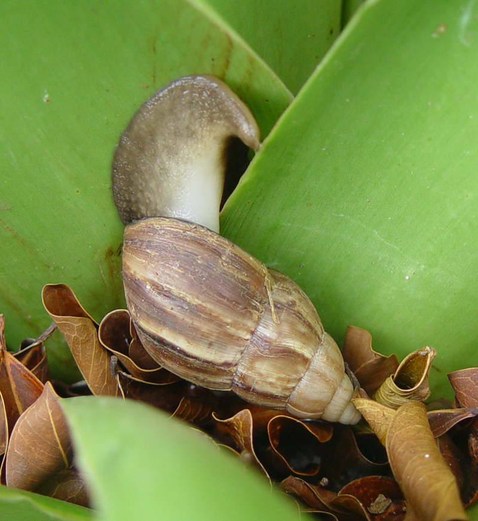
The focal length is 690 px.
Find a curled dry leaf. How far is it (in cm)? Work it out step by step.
Location: (42, 451)
Edge pixels: (45, 385), (48, 494)
Size in pixels = √((48 − 45)² + (494 − 385)²) = 109 px
Real size ≈ 2.6 cm
Depth = focal length × real size ÷ size in pixels = 690 × 2.6 ÷ 109 = 16.5 cm
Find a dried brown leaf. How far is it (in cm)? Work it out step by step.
Location: (422, 466)
Edge pixels: (398, 409), (443, 520)
Size in pixels = √((443 − 398)² + (520 − 409)²) = 120 px
Real size ≈ 2.6 cm
Depth = focal length × real size ÷ size in pixels = 690 × 2.6 ÷ 120 = 14.9 cm
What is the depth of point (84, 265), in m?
0.185
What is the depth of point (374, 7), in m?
0.135
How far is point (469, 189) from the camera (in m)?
0.159
